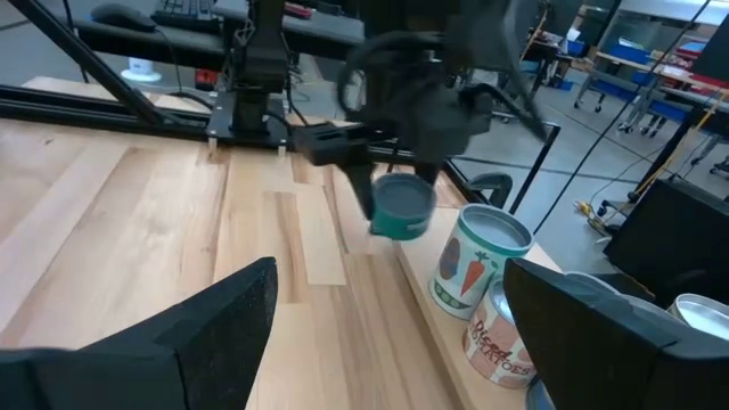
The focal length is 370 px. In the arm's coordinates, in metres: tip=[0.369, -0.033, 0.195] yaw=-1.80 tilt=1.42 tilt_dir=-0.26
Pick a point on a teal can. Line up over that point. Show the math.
Teal can: at (401, 207)
Spot straight below the gripper: below the image
Error right in the image ≈ 0.051 m
Error up in the image ≈ 0.229 m
Image right, in the arm's axes = (cos(yaw), sin(yaw)) = (cos(-1.80), sin(-1.80)) = (-0.227, -0.974)
Image up, in the arm's axes = (-sin(yaw), cos(yaw)) = (0.974, -0.227)
Move = error right × image right + error up × image up = 0.051 × (-0.227, -0.974) + 0.229 × (0.974, -0.227) = (0.211, -0.102) m
Goal = tip + move = (0.369, -0.033) + (0.211, -0.102) = (0.580, -0.135) m
Length of the move = √(0.211² + (-0.102)²) = 0.234 m
Lined up before moving (within 0.02 m)? 0.234 ≥ 0.02, so no
